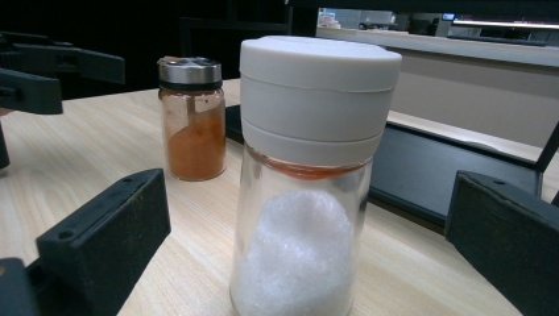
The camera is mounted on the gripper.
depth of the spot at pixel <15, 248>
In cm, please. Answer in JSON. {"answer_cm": 19}
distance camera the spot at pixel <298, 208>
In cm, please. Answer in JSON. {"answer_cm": 11}
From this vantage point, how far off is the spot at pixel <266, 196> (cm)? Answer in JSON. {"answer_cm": 11}
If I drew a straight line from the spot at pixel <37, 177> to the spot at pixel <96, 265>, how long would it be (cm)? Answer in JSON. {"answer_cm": 28}
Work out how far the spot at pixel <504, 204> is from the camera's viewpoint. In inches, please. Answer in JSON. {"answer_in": 3}
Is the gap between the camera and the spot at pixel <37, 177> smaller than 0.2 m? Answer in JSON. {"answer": false}
